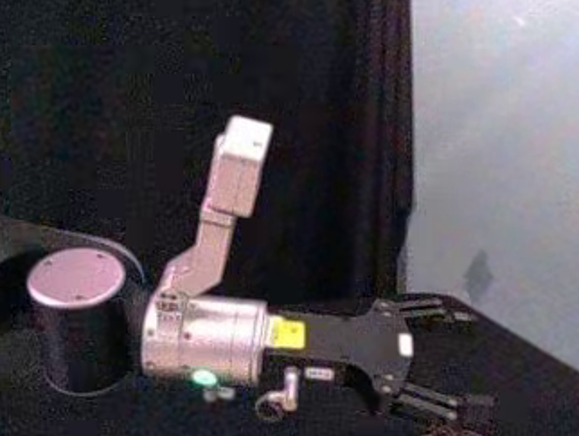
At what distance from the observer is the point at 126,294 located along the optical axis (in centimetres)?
46.0

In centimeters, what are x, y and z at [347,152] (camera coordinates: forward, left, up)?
(111.2, -9.3, 10.2)

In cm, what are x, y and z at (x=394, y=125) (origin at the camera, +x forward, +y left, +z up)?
(108.6, -16.3, 14.2)

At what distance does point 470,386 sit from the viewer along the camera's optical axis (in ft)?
2.31

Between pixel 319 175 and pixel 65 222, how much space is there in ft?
1.23

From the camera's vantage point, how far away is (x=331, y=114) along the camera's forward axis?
109.3 centimetres

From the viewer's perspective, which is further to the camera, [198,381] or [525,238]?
[525,238]

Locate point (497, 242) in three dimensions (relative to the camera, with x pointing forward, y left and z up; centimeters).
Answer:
(88.9, -26.7, -3.1)

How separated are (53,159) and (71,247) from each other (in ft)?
1.61

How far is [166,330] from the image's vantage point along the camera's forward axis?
45.2 cm

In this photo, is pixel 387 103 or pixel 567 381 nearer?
pixel 567 381

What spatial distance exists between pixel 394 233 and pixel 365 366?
69.1cm

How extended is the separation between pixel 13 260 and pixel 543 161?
0.57 meters

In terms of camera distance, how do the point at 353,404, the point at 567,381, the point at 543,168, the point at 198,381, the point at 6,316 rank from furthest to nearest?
the point at 543,168, the point at 567,381, the point at 353,404, the point at 6,316, the point at 198,381

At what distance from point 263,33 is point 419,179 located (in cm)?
31.6

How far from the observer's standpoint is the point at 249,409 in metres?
0.65

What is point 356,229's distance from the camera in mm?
1112

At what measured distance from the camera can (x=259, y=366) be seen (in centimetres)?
45.6

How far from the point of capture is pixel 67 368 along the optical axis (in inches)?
18.14

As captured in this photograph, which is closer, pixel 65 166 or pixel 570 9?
pixel 570 9

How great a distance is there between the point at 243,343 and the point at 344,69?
71.2cm

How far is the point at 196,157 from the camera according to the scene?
1024 millimetres

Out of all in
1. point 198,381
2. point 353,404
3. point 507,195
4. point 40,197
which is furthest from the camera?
point 40,197
